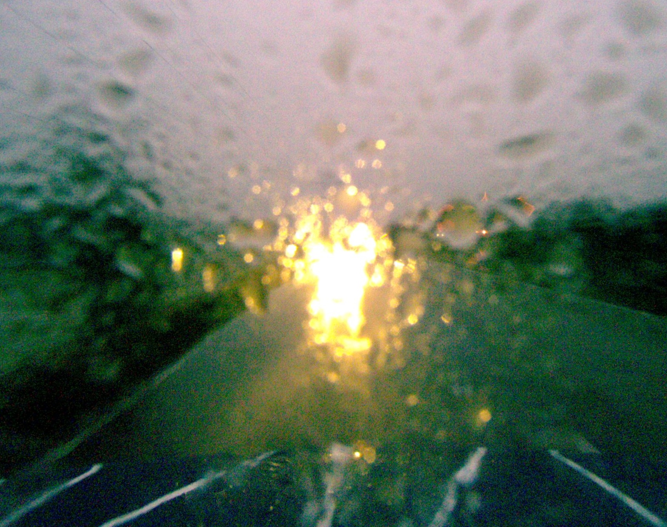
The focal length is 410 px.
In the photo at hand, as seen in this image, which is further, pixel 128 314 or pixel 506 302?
pixel 128 314

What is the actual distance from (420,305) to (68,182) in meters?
8.90

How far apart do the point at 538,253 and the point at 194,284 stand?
34359 mm

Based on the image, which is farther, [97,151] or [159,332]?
[97,151]

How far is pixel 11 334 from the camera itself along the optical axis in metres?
22.8

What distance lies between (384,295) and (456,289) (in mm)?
7695

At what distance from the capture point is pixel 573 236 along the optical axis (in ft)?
103

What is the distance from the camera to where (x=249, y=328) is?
800cm

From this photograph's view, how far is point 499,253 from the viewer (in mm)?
42727

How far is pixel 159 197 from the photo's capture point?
14.5m

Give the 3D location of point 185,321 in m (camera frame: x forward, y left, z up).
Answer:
(8.83, 3.09, -1.19)

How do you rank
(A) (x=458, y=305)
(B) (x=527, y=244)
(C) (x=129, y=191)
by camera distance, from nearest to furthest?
(A) (x=458, y=305) → (C) (x=129, y=191) → (B) (x=527, y=244)

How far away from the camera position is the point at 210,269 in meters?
64.1

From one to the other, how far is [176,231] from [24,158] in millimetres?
5823

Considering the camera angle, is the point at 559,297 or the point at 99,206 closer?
the point at 559,297

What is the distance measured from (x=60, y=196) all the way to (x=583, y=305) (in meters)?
12.3

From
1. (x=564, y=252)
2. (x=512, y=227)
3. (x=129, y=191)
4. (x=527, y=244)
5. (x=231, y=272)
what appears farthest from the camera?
(x=231, y=272)

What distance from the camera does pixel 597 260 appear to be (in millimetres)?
25922

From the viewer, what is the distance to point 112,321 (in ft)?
37.3

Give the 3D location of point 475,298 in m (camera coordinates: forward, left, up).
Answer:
(11.00, -3.85, -0.92)

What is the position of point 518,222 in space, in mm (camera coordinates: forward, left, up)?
(45796, -21076, 4674)

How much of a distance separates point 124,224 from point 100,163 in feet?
8.55

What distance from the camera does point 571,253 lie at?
29.6 m
